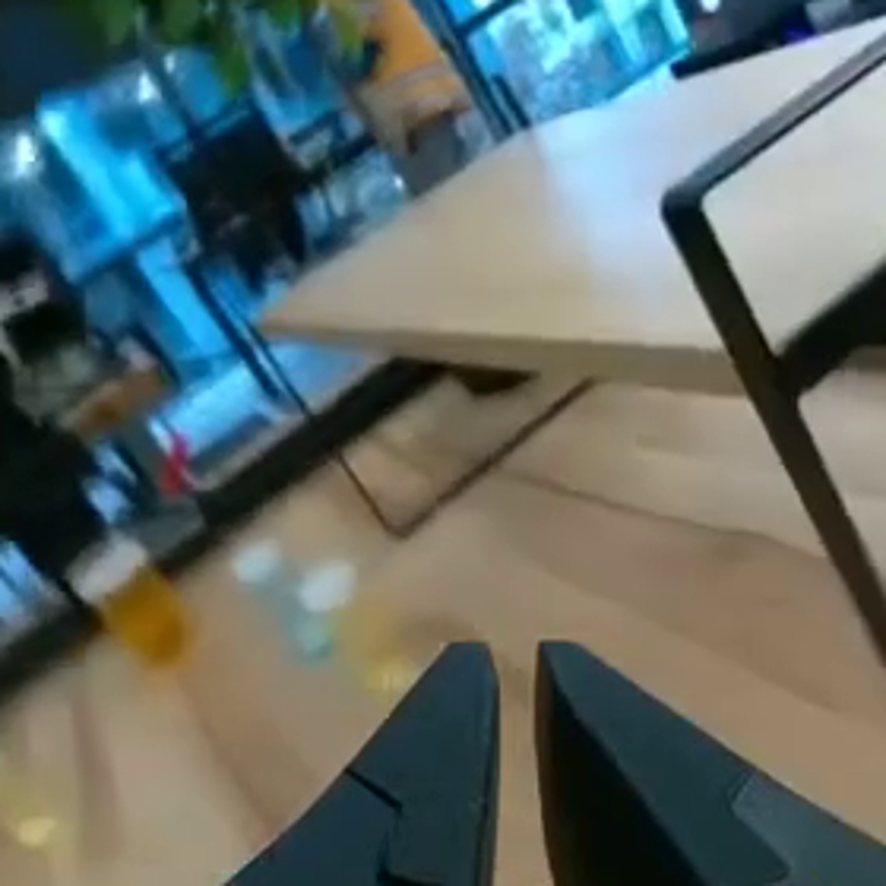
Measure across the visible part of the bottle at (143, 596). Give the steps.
Actual span ~ 4.4 cm
Edges: (109, 626), (167, 577)
Apparent span = sqrt((167 - 109)**2 + (626 - 577)**2) = 76 px
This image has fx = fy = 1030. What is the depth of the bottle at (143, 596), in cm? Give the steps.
Depth = focal length * actual span / apparent span = 1030 * 4.4 / 76 = 59.6 cm
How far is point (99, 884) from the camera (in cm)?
43.6
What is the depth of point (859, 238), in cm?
20.4
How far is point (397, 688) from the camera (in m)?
0.442
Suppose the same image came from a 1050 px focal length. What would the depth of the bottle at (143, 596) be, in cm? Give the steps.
Depth = focal length * actual span / apparent span = 1050 * 4.4 / 76 = 60.8 cm
